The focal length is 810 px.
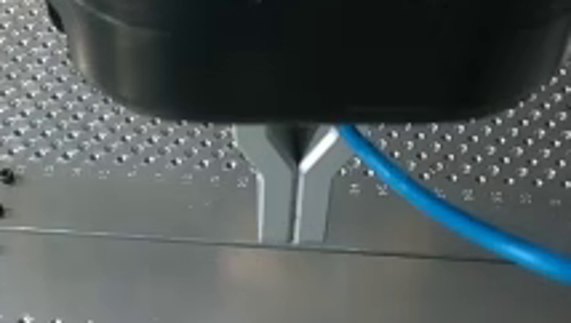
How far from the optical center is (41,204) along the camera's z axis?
1.805ft

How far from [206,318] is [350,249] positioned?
0.360 feet

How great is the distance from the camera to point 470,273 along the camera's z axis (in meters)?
0.54

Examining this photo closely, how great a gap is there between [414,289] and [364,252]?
0.136 feet

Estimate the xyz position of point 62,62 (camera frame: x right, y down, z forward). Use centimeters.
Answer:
(-18.1, -8.0, 64.9)

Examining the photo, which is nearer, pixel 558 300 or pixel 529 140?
pixel 558 300

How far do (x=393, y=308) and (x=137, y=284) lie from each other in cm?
16.4

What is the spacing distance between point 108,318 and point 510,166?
309 millimetres

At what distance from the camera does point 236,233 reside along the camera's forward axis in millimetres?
546

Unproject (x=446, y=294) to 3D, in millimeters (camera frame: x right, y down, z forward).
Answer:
(103, 86, 525)

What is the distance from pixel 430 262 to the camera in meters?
0.54

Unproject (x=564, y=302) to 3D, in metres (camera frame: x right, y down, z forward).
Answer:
(0.177, 0.090, 0.528)

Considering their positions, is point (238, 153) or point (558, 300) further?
point (238, 153)

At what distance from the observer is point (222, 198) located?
565mm

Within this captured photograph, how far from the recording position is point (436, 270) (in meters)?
0.54

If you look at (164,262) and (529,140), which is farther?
(529,140)

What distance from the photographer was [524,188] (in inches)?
23.27

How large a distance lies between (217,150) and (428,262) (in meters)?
0.17

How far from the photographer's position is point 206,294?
512mm

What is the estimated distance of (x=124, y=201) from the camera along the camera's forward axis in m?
0.56

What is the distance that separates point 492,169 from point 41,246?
32.4 cm
